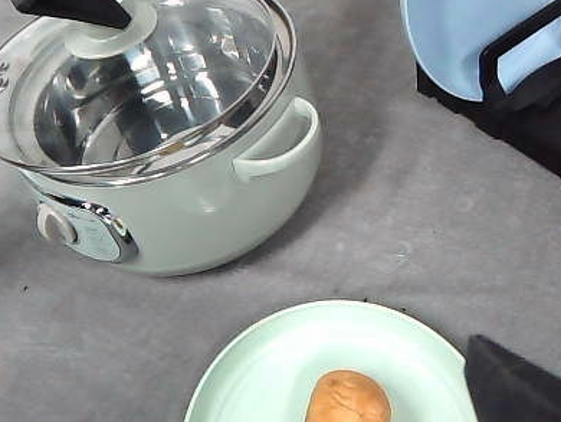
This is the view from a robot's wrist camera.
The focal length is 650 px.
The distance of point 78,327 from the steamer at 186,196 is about 17 cm.
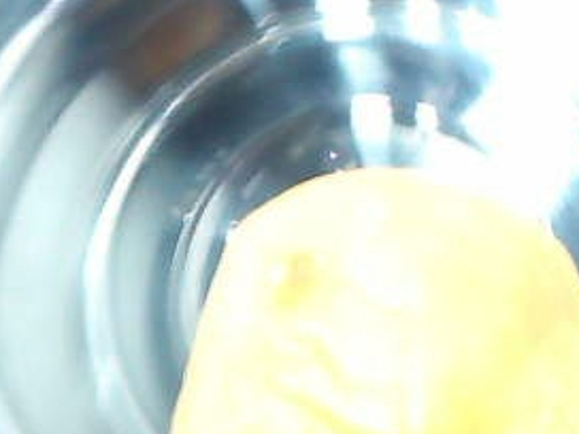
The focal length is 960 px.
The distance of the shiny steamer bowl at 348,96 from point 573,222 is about 9 cm.
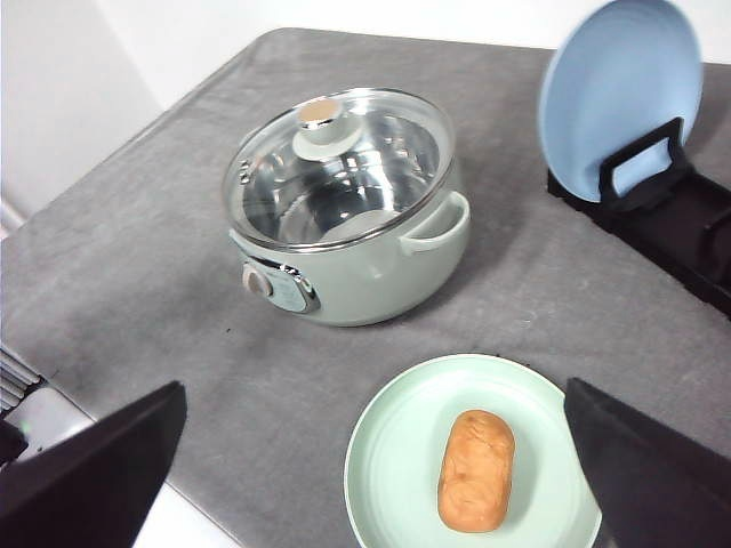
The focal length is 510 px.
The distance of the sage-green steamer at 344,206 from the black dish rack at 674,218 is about 35 cm.
